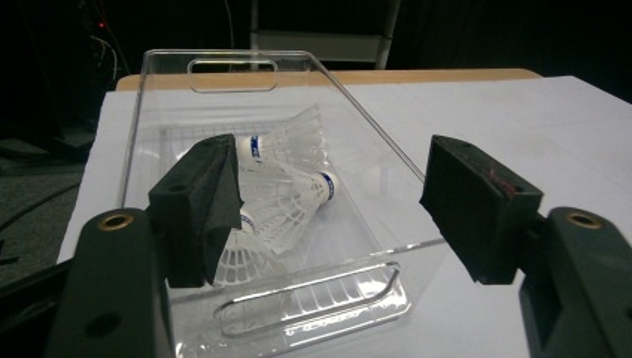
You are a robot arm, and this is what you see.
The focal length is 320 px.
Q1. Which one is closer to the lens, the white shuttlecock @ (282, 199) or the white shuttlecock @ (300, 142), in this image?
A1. The white shuttlecock @ (282, 199), by the look of it.

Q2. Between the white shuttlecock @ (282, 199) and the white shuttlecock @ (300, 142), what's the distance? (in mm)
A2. I get 59 millimetres.

